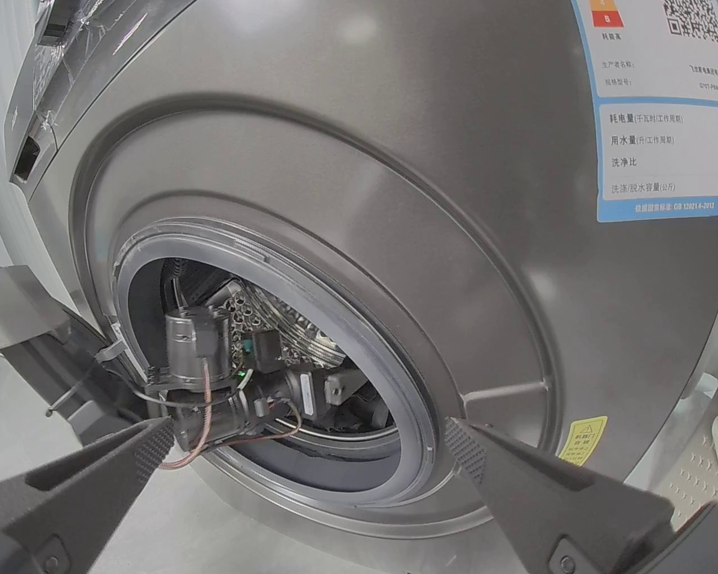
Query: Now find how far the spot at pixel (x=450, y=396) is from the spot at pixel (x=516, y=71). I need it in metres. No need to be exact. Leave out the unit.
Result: 0.15
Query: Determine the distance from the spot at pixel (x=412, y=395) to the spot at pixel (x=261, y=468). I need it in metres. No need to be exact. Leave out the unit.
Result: 0.28
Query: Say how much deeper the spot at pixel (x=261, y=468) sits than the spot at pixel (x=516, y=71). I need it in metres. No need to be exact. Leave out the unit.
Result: 0.25
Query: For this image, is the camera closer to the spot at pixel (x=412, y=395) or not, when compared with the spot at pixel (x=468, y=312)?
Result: no
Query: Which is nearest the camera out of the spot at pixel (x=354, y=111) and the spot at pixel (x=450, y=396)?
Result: spot at pixel (x=354, y=111)
